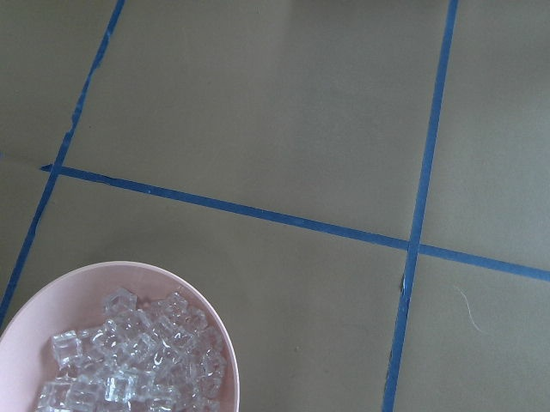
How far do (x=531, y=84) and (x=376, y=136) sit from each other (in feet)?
0.61

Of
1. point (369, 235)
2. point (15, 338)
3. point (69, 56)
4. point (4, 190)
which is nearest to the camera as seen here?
point (15, 338)

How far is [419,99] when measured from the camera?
448 mm

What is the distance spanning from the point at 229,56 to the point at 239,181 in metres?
0.16

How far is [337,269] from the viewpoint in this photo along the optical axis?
1.341 feet

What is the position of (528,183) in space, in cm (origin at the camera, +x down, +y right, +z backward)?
(-2.3, 26.6, -41.9)

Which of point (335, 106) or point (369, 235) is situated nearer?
point (369, 235)

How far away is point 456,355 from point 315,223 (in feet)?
0.61

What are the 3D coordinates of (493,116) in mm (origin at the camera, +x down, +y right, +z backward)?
(-98, 240, -439)

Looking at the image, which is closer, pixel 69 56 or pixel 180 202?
pixel 180 202

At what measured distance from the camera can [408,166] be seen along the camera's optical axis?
430mm

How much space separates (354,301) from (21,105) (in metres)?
0.45

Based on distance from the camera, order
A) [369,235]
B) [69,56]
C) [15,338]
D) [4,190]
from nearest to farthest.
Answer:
[15,338]
[369,235]
[4,190]
[69,56]

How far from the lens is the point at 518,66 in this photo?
0.45m

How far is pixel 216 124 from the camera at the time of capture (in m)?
0.45

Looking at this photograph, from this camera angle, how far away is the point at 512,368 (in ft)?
1.24

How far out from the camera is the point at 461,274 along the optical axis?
0.40m

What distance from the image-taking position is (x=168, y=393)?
13.70 inches

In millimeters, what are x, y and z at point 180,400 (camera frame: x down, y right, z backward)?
(172, -84, -349)

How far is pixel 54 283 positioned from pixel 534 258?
0.45 metres

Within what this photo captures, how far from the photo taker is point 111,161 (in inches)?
17.70

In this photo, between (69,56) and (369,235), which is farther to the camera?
(69,56)

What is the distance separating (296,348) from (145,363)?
0.14 meters
